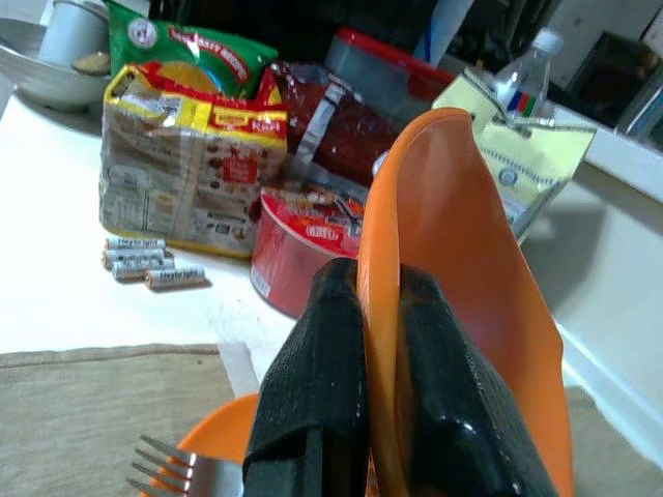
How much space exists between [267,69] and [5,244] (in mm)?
242

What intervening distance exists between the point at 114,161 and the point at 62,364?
6.09 inches

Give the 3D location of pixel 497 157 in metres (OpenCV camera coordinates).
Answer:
(0.159, -0.090, 0.414)

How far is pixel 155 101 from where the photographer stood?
0.32 meters

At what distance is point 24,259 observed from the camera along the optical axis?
29.0 centimetres

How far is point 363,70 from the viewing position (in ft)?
1.45

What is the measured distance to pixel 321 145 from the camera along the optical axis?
0.40 meters

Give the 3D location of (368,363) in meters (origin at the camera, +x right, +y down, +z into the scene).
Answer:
(0.005, 0.018, 0.068)

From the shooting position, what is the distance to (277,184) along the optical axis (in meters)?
0.36

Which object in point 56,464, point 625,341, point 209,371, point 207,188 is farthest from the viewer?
point 625,341

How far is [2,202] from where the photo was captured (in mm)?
323

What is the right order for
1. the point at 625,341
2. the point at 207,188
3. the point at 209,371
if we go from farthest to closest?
the point at 625,341 > the point at 207,188 > the point at 209,371

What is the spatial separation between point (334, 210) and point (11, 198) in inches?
10.14

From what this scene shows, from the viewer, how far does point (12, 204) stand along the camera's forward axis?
1.070ft

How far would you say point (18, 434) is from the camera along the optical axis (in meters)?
0.20

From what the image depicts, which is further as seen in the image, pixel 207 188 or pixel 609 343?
pixel 609 343

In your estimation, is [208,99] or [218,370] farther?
[208,99]

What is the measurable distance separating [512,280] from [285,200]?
190mm

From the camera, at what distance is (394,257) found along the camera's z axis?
0.08m

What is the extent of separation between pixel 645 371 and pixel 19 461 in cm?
51.2

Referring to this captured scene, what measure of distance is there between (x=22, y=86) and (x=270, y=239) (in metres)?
0.33

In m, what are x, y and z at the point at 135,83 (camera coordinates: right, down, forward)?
(-0.148, -0.123, 0.310)

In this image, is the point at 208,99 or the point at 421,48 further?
the point at 421,48
